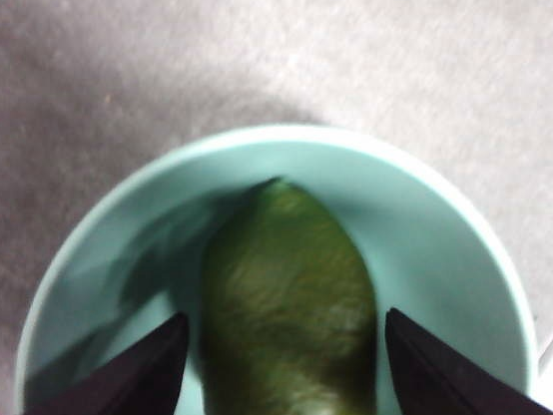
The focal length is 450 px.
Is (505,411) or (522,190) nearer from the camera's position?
(505,411)

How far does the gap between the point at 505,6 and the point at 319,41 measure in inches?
2.98

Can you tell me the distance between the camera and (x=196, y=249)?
5.87 inches

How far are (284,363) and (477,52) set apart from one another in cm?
14.0

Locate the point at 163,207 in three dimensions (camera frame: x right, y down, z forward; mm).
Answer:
(-30, 0, 120)

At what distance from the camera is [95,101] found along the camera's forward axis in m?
0.157

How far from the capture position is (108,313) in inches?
4.95

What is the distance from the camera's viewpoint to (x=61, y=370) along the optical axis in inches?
4.35

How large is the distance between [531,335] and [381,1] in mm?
126

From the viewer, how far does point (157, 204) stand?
116mm

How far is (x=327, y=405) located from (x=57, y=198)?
0.363ft

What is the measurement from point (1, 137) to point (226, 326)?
104 millimetres

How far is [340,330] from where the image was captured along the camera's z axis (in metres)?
0.107

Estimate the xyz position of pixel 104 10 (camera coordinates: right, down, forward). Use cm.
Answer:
(-5.9, -6.7, 15.9)

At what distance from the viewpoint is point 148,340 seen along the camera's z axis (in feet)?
0.341

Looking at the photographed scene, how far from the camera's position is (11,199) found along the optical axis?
6.01 inches

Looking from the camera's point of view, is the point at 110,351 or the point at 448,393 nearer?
the point at 448,393

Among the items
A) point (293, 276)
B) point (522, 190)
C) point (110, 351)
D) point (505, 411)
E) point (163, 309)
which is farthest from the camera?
point (522, 190)

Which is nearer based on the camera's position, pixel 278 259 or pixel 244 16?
pixel 278 259

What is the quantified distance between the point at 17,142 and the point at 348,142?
0.113 meters

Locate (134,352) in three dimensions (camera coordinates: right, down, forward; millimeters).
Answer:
(-30, 31, 98)

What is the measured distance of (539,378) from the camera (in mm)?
173

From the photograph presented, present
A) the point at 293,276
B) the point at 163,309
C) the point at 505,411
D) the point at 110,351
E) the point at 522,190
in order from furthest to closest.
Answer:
1. the point at 522,190
2. the point at 163,309
3. the point at 110,351
4. the point at 293,276
5. the point at 505,411
